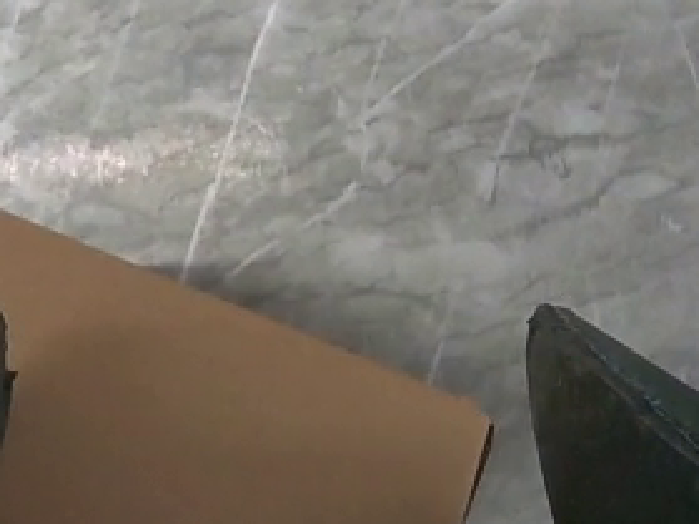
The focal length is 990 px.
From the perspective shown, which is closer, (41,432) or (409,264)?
(41,432)

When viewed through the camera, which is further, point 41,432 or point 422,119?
point 422,119

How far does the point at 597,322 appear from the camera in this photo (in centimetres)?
27.2

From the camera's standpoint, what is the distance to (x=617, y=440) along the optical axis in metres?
0.11

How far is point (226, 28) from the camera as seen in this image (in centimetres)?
28.2

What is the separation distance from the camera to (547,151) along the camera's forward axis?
0.898 feet

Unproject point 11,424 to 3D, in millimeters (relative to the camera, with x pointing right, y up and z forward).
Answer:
(-55, -27, 160)

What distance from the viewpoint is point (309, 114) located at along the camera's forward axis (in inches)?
11.00

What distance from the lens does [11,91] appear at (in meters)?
0.29

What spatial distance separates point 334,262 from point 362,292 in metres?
0.01

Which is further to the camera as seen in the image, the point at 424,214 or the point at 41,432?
the point at 424,214

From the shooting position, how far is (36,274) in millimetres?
183

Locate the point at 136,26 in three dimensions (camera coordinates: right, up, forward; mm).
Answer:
(-63, 69, 284)

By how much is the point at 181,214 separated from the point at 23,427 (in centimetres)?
12.9

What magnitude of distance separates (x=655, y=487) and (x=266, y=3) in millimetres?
214

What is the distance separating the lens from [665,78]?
27.1 cm

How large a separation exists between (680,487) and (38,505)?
0.10 metres
